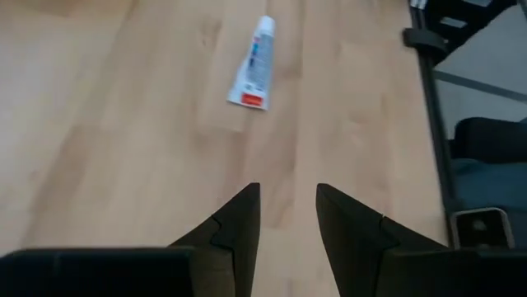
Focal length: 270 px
Prompt: Report fingertip-to-small white tube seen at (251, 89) range.
[A] 1.8 cm
[B] 3.8 cm
[C] 16.4 cm
[D] 7.9 cm
Response: C

